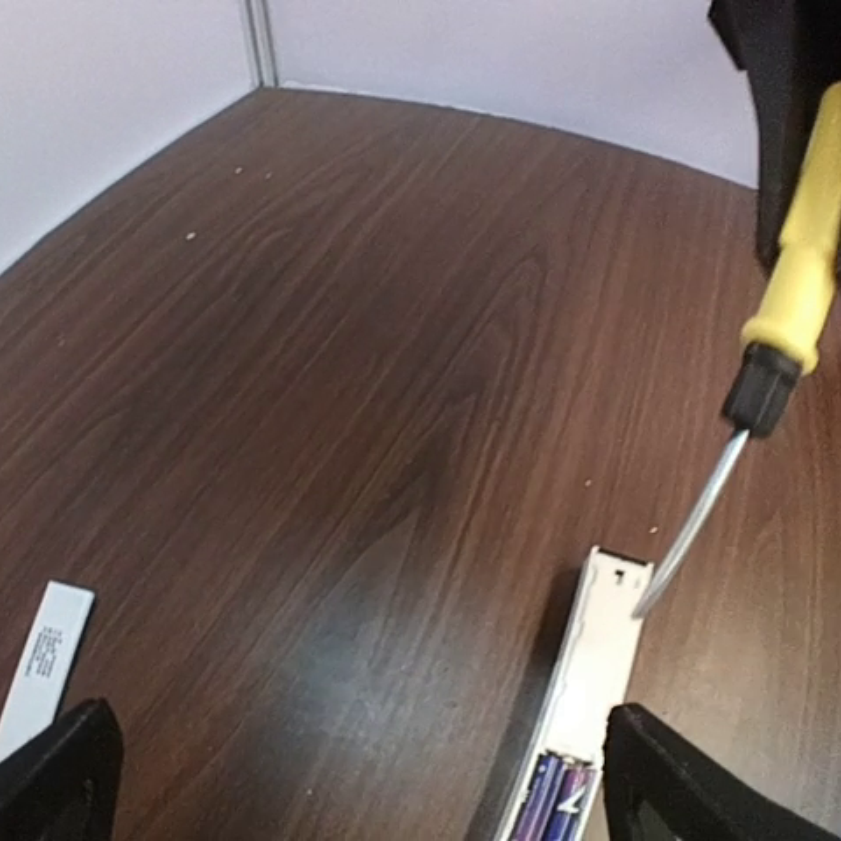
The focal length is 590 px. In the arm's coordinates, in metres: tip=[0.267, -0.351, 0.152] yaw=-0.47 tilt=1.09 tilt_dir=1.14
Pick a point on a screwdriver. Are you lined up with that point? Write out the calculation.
Screwdriver: at (782, 333)
Spot straight below the gripper: (388, 795)
Offset right in the picture ≈ 0.091 m
Offset up in the picture ≈ 0.064 m
Picture right, in the arm's axes = (cos(yaw), sin(yaw)) = (cos(-0.47), sin(-0.47)) = (0.892, -0.453)
Picture up, in the arm's axes = (-sin(yaw), cos(yaw)) = (0.453, 0.892)
Move = offset right · picture right + offset up · picture up = 0.091 · (0.892, -0.453) + 0.064 · (0.453, 0.892) = (0.110, 0.016) m
Target = tip + move = (0.267, -0.351) + (0.110, 0.016) = (0.377, -0.335) m
Length of the move = √(0.110² + 0.016²) = 0.111 m
Lined up (within 0.02 m)? 0.111 ≥ 0.02, so no
